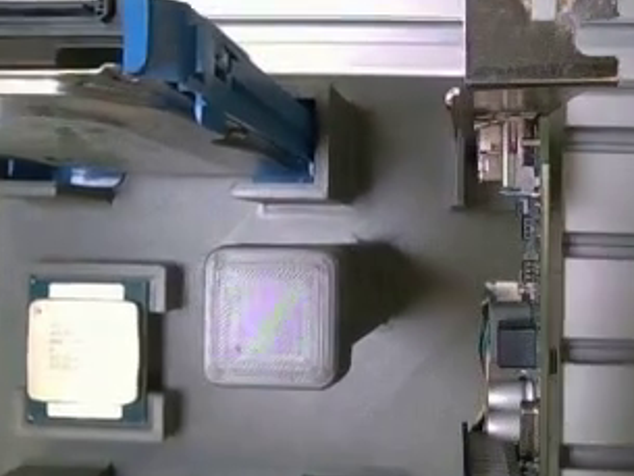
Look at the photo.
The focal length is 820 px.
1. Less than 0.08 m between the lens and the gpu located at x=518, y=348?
no
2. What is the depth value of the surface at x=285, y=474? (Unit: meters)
approximately 0.307 m
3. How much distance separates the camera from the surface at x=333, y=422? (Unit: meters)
approximately 0.304 m
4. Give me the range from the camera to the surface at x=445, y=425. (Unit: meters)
approximately 0.295 m
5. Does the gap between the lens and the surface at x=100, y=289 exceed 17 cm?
yes
